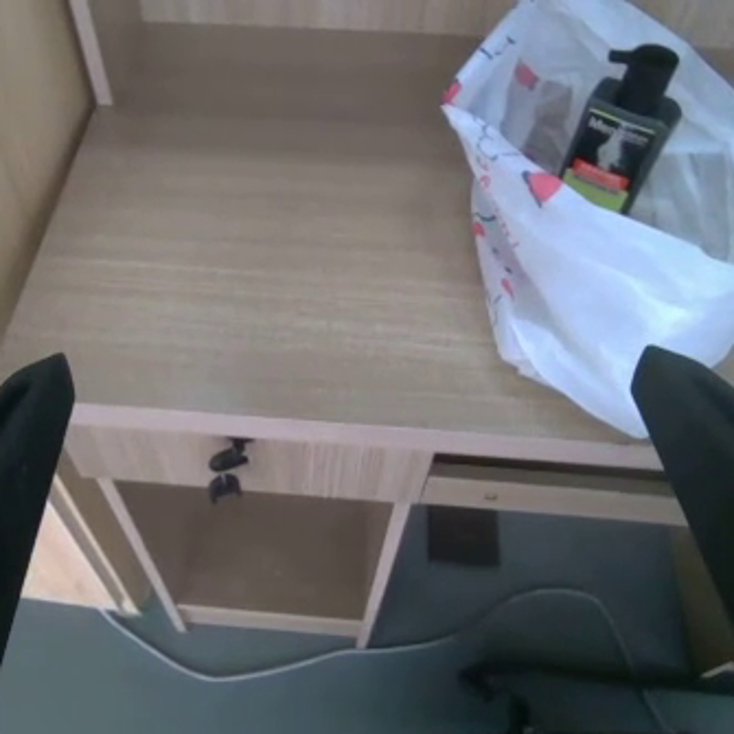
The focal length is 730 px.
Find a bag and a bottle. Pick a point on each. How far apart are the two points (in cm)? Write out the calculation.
Bag: at (612, 283), depth ≈ 41.6 cm
Bottle: at (629, 117), depth ≈ 49.5 cm
Offset in the image plane ≈ 13.7 cm
Depth offset = 49.5 - 41.6 = 7.9 cm
Total distance = √(offset in the image plane² + depth offset²) = √(13.7² + 7.9²) = 15.8 cm
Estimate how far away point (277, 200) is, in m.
0.588
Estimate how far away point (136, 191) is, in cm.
59.7
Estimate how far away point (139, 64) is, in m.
0.695
